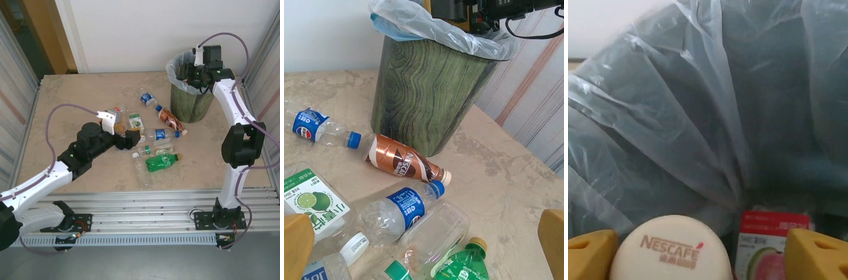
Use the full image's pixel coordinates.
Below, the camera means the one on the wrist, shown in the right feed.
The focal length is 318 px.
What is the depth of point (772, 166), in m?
0.224
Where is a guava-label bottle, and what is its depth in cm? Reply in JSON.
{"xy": [767, 269], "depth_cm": 22.4}
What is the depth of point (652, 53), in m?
0.123
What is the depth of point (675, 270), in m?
0.077
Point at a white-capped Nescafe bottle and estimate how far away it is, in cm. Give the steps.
Pixel: (671, 273)
Edge pixels: (611, 269), (730, 269)
Span in the image = 730 − 611 = 119 px
True span ≈ 3.0 cm
Distance = focal length × true span ÷ span in the image = 318 × 3.0 ÷ 119 = 8.0 cm
